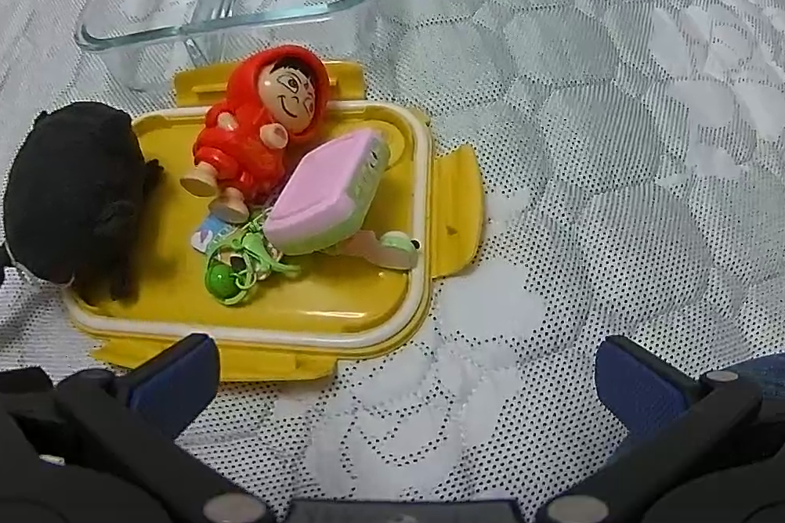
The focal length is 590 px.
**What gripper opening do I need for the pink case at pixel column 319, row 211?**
61mm

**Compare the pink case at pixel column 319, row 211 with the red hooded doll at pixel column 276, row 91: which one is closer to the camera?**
the pink case

